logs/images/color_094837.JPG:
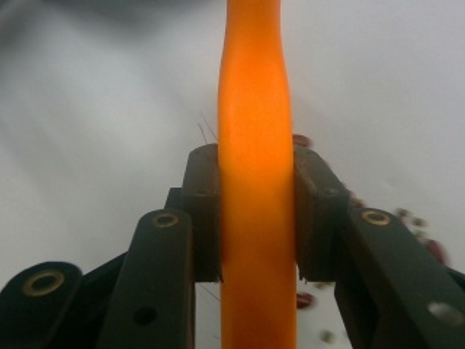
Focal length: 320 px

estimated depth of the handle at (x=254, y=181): 0.076 metres.
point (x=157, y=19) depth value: 0.200 metres.
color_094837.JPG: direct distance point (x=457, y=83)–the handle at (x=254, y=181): 0.175 metres.
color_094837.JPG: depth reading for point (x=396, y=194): 0.175 metres.
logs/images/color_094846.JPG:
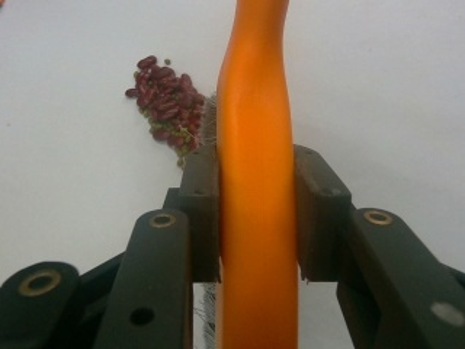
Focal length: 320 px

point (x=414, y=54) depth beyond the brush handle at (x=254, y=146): 0.152 metres.
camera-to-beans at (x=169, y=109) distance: 0.238 metres.
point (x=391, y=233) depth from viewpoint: 0.068 metres.
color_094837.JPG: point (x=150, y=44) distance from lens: 0.198 metres.
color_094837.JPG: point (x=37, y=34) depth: 0.200 metres.
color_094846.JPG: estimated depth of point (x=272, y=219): 0.086 metres.
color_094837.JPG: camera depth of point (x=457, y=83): 0.185 metres.
